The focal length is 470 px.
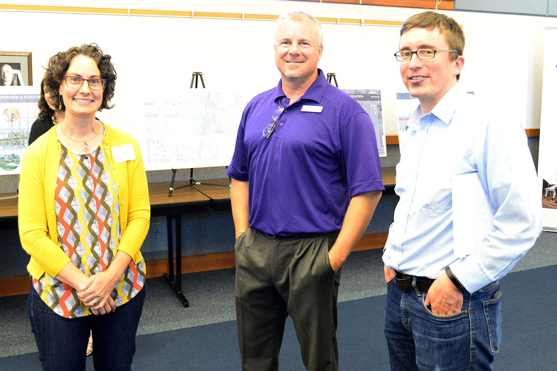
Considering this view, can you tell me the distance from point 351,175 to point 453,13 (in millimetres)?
3918

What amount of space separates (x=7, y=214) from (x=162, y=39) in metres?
1.75

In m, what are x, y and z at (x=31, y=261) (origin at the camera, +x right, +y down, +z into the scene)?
(-0.79, 0.25, 1.52)

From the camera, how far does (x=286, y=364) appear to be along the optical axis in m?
2.45

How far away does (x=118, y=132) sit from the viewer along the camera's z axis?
1.61 metres

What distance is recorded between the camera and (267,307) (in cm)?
171

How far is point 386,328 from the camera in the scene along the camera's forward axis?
4.55 feet

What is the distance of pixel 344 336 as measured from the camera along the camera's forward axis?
9.11 feet

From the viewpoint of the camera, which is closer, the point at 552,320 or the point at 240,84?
the point at 552,320

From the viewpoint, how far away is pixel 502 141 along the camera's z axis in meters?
1.10

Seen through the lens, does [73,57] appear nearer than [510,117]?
No

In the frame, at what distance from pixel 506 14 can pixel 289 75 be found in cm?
447

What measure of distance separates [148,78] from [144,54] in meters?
0.18

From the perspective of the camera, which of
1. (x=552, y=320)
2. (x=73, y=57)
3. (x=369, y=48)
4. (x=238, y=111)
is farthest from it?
(x=369, y=48)

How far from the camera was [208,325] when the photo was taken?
2.91 m

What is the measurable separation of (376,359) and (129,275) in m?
1.52

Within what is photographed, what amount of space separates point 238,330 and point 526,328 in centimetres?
199

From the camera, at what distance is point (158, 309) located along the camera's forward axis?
3172 millimetres

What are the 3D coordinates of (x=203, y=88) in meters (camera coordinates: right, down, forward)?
(-0.56, -0.73, 3.54)

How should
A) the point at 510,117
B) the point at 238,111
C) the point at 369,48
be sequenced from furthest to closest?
the point at 369,48 → the point at 238,111 → the point at 510,117

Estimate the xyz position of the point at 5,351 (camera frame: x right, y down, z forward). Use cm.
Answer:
(-150, 92, 260)

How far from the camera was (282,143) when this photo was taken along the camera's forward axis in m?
1.59

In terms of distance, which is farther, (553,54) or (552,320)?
(553,54)
